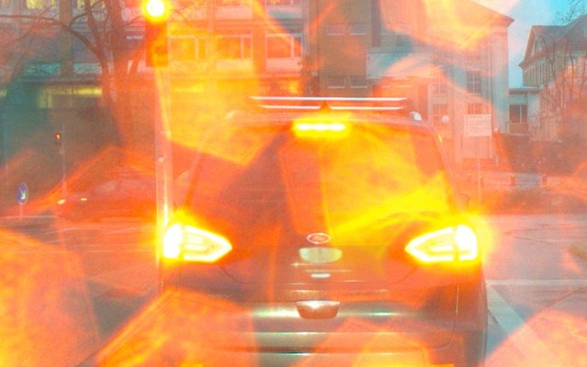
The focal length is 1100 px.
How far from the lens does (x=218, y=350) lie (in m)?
5.61

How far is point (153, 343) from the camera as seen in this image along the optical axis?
5568 millimetres

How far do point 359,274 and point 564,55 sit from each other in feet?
27.7

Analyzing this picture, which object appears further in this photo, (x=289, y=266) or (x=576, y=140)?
(x=576, y=140)

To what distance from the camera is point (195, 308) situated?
560 cm

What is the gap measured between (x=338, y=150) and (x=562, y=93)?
826 cm

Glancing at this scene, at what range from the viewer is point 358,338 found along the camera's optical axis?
5487 millimetres

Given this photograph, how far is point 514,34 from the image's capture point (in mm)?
16300

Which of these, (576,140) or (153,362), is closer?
(153,362)

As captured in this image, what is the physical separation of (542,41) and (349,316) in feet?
38.2

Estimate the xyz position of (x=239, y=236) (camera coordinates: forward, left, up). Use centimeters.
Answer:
(555, 27, -25)

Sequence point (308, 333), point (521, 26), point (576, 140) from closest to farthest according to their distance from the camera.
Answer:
point (308, 333), point (576, 140), point (521, 26)

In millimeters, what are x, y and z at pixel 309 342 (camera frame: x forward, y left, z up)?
(5469, -80, -744)

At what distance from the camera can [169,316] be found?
18.5 feet

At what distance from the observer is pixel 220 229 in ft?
18.4

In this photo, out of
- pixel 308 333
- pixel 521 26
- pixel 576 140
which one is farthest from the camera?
pixel 521 26

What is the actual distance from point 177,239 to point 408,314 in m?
1.26

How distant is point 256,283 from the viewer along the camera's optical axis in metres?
5.48

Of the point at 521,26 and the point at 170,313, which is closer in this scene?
the point at 170,313

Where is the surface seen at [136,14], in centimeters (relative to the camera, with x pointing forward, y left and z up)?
(1349, 189, 195)

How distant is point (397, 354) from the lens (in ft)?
18.0

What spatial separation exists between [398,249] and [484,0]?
11.6 metres

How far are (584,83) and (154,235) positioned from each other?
871 centimetres
